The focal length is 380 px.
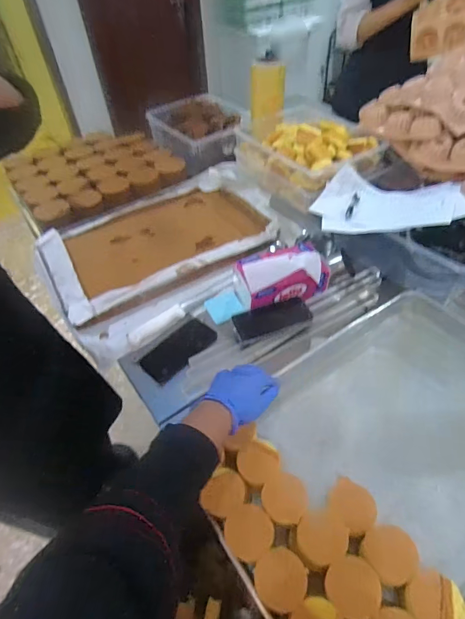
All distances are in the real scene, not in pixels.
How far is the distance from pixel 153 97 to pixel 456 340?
231.6 centimetres

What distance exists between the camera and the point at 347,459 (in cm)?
64.1

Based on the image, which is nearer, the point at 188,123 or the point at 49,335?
the point at 49,335

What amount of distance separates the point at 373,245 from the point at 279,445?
1.704ft

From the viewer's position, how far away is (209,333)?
0.798m

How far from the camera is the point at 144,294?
860mm

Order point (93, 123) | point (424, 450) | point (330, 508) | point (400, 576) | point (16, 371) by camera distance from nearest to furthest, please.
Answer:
point (400, 576), point (330, 508), point (424, 450), point (16, 371), point (93, 123)

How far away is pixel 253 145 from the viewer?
1.072 m

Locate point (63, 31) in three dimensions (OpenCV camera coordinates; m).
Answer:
(-0.874, -1.445, 1.953)

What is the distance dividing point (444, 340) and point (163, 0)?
2411 millimetres

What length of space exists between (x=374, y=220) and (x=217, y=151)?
640mm

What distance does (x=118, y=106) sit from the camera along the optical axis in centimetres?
229.1

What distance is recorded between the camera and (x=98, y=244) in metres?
0.977

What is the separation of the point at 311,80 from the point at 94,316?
2.185 m

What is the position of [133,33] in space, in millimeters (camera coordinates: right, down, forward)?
(-558, -1563, 2130)

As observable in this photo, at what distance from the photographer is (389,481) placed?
2.039ft

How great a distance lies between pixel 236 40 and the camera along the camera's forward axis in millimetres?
2394

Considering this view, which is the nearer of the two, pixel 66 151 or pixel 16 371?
pixel 16 371

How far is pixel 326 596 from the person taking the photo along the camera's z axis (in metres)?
0.444

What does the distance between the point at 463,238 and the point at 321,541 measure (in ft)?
2.378

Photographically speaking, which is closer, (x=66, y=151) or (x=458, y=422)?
(x=458, y=422)

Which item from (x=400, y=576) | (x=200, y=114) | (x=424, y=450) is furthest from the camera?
(x=200, y=114)

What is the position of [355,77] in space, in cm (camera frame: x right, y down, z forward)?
(46.9, -89.0, 144.1)
